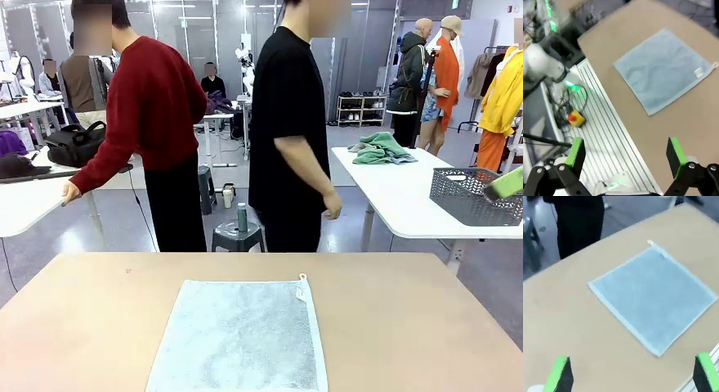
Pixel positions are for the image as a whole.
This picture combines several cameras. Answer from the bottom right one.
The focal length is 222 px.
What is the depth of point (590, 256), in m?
0.81
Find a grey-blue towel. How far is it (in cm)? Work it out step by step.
Position in the image: (653, 295)
Edge pixels: (624, 265), (687, 328)
Span in the image = √((687 - 624)² + (328 - 265)²) = 89 px
Actual span ≈ 32.0 cm
Depth = focal length · actual span / span in the image = 222 · 32.0 / 89 = 79.8 cm
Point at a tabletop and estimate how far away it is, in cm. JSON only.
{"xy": [562, 325], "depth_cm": 64.7}
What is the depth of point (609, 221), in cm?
228.6
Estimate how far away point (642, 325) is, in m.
0.69
